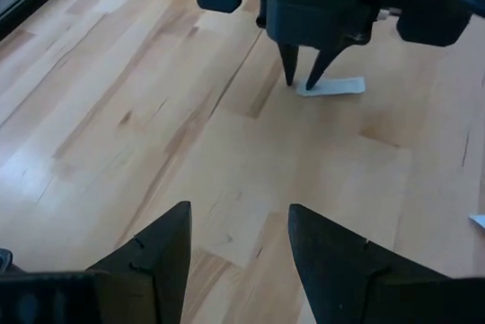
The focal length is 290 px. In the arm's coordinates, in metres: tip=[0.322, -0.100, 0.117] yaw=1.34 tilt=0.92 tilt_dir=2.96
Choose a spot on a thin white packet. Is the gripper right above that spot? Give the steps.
Thin white packet: pixel (330, 86)
Going straight down, the gripper lands at: (241, 279)
Offset right in the image ≈ 0.094 m
Offset up in the image ≈ 0.170 m
Image right, in the arm's axes = (cos(yaw), sin(yaw)) = (cos(1.34), sin(1.34)) = (0.229, 0.973)
Image up, in the arm's axes = (-sin(yaw), cos(yaw)) = (-0.973, 0.229)
Move = offset right × image right + offset up × image up = 0.094 × (0.229, 0.973) + 0.170 × (-0.973, 0.229) = (-0.144, 0.130) m
Goal = tip + move = (0.322, -0.100) + (-0.144, 0.130) = (0.178, 0.030) m
Distance to move = √((-0.144)² + 0.130²) = 0.194 m
Lined up (within 0.02 m)? 0.194 ≥ 0.02, so no
